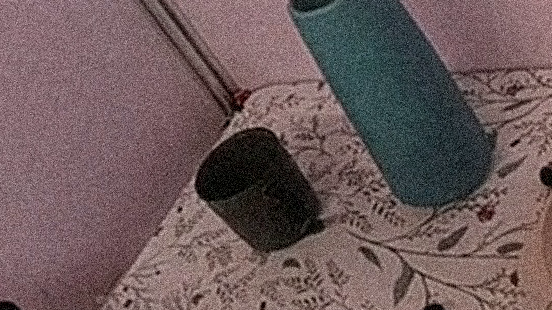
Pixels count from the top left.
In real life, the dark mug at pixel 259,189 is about 117 millimetres long.
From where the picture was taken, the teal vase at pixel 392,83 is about 516 millimetres away.
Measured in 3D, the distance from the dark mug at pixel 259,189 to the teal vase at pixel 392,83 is 160 millimetres.
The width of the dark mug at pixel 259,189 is 83 millimetres.
